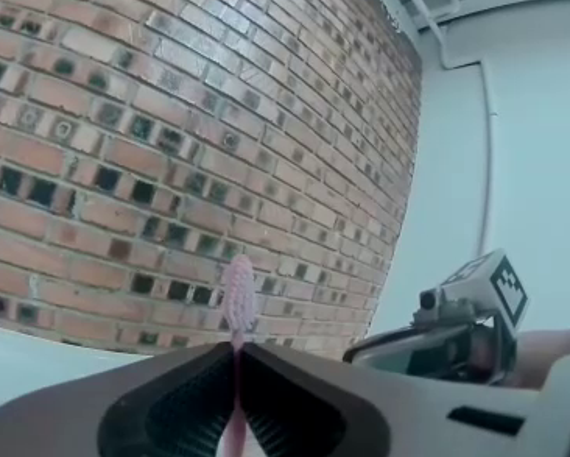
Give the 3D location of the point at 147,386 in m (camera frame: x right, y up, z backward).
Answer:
(-0.041, -0.051, -0.058)

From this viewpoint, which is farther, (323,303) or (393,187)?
(393,187)

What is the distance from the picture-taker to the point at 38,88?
0.242m

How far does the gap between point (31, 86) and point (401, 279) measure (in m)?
1.388

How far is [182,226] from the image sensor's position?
472 millimetres

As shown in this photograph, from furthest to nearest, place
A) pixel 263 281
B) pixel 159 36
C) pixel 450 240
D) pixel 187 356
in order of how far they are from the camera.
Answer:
pixel 450 240, pixel 263 281, pixel 159 36, pixel 187 356

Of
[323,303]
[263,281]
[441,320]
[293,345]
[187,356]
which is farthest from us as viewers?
[323,303]

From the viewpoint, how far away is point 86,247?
34.6 centimetres

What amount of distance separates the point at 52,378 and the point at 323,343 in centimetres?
85.9

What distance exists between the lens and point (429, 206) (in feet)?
3.520

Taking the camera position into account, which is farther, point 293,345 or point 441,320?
point 293,345

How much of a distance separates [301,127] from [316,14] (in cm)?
43.9

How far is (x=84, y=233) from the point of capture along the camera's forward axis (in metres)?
0.342

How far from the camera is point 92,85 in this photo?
0.309 m

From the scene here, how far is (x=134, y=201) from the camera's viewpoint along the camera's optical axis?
0.399 meters

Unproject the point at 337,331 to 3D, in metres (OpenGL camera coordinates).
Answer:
(0.220, -0.412, -0.925)

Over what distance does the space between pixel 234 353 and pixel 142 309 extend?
0.455 m

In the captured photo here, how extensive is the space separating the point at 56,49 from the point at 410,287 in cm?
139.9

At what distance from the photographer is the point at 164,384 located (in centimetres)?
6.1

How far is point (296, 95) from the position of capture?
2.061 ft

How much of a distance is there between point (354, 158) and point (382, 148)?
21.5cm

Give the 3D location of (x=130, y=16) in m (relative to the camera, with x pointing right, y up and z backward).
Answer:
(-0.299, 0.456, -0.322)

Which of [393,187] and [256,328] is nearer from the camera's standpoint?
[256,328]
